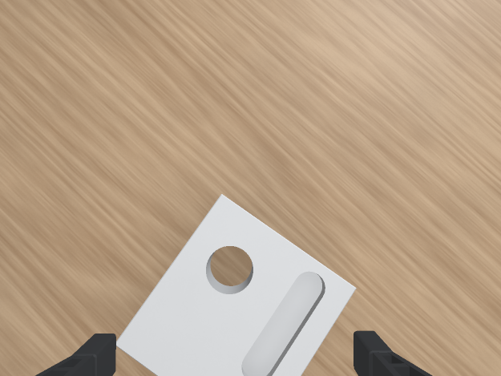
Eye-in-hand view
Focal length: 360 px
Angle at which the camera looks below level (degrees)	83 degrees
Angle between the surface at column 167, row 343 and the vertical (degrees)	90 degrees
